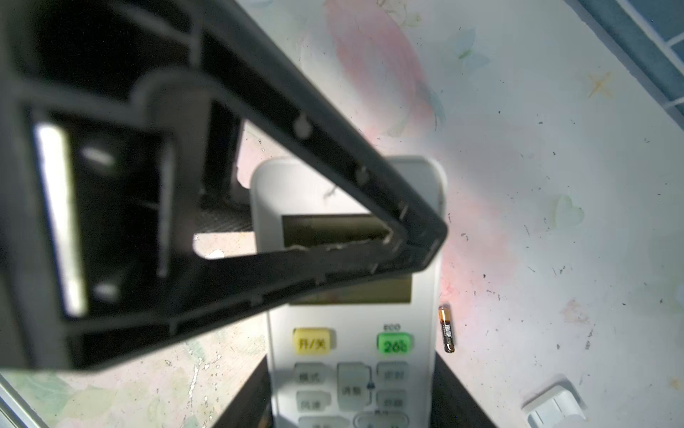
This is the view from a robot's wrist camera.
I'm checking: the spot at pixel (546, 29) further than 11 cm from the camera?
Yep
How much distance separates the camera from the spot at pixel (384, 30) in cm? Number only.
26.6
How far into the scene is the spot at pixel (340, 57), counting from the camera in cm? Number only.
26.6
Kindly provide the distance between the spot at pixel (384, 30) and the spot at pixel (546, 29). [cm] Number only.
18.0
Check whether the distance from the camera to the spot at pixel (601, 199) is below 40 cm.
Yep
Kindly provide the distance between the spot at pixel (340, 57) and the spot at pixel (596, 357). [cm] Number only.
41.8
